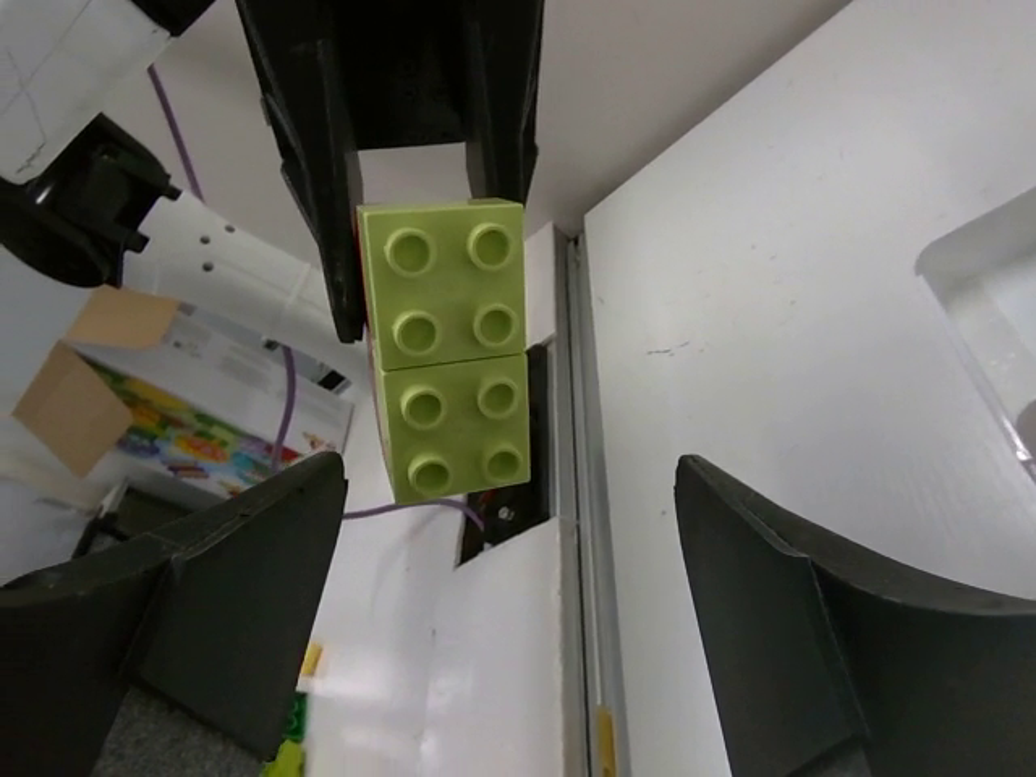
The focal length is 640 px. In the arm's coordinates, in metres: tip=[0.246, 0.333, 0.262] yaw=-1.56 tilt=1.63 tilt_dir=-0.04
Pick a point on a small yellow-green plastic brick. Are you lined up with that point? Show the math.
Small yellow-green plastic brick: at (444, 266)
Going straight down, the gripper lands at: (507, 465)
Gap right in the picture ≈ 0.022 m (measured in the arm's xy plane; from this camera angle, the point appears left of the landing spot)
Gap up in the picture ≈ 0.015 m
Picture right, in the arm's axes = (cos(yaw), sin(yaw)) = (cos(-1.56), sin(-1.56)) = (0.011, -1.000)
Picture up, in the arm's axes = (-sin(yaw), cos(yaw)) = (1.000, 0.011)
Move = gap right × picture right + gap up × picture up = 0.022 × (0.011, -1.000) + 0.015 × (1.000, 0.011) = (0.015, -0.022) m
New position = tip + move = (0.246, 0.333) + (0.015, -0.022) = (0.261, 0.311) m
Distance to move = √(0.015² + (-0.022)²) = 0.027 m
Lined up (within 0.02 m)? 0.027 ≥ 0.02, so no
